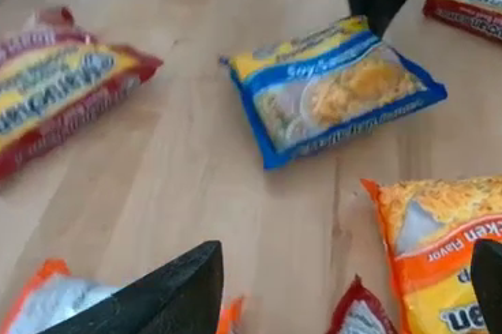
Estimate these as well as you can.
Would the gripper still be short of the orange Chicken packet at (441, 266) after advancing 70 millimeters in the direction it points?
yes
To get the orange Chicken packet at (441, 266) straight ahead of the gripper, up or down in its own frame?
down
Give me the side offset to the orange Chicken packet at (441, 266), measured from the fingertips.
6.3 centimeters to the right
